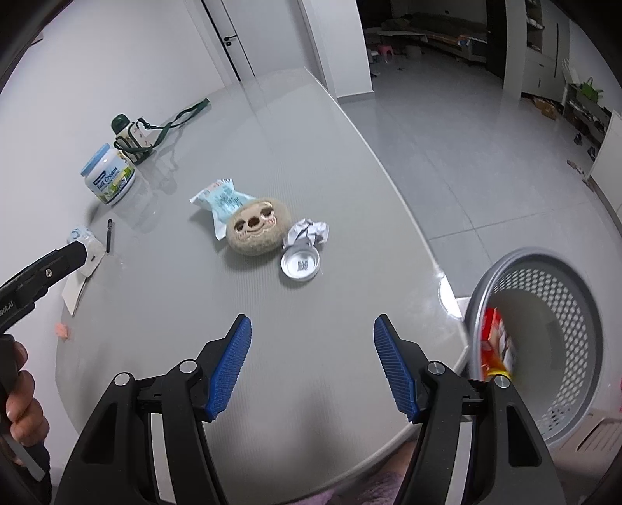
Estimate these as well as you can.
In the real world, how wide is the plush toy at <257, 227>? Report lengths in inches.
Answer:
approx. 2.9 in
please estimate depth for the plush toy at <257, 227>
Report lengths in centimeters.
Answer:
approx. 24.4 cm
